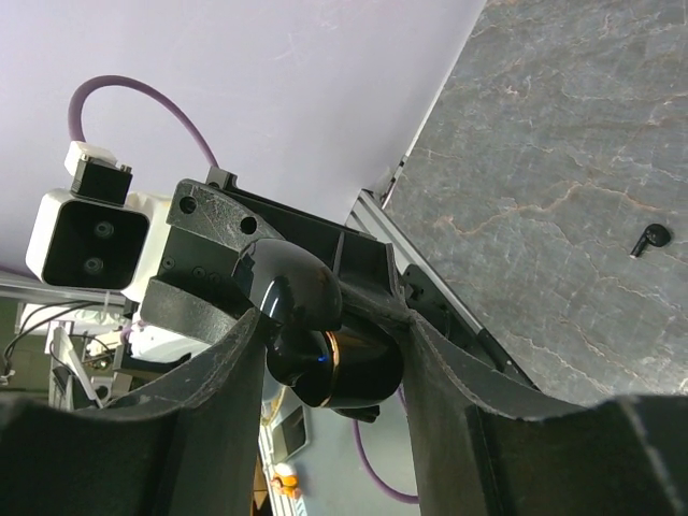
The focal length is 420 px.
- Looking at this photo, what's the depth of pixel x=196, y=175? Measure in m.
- 0.632 metres
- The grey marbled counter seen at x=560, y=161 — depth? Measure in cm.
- 41.3 centimetres
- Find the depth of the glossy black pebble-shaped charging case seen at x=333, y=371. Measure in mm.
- 107 millimetres
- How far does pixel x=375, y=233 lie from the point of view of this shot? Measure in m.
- 0.679 metres
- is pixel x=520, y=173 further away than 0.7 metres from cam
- No
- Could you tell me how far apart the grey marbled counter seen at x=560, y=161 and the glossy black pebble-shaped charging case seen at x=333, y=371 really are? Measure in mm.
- 396 millimetres
